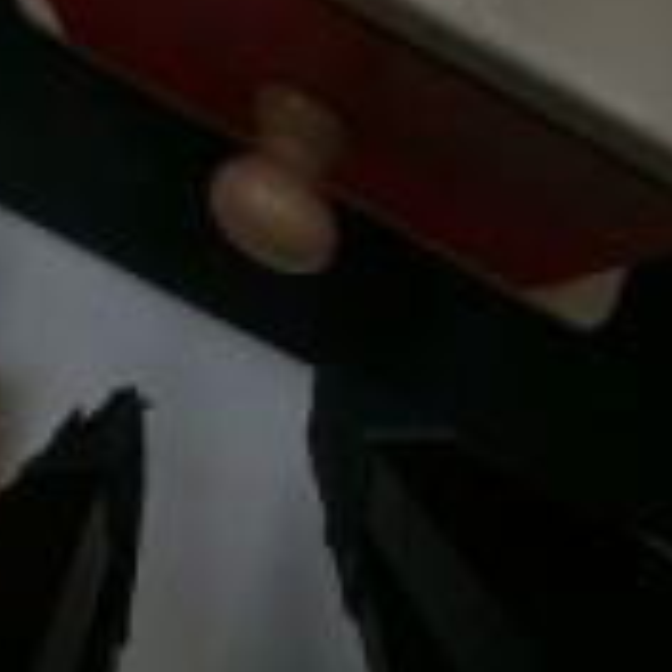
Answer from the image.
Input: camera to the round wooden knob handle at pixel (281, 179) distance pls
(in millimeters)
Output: Close to 171 millimeters.
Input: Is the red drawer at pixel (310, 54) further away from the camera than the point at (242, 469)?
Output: no
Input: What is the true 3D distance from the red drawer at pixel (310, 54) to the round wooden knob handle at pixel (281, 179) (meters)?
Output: roughly 0.024 meters
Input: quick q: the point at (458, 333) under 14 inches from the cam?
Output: yes
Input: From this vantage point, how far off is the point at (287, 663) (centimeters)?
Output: Looks like 21.3 centimeters.
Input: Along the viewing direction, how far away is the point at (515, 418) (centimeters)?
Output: About 23.0 centimeters from the camera.
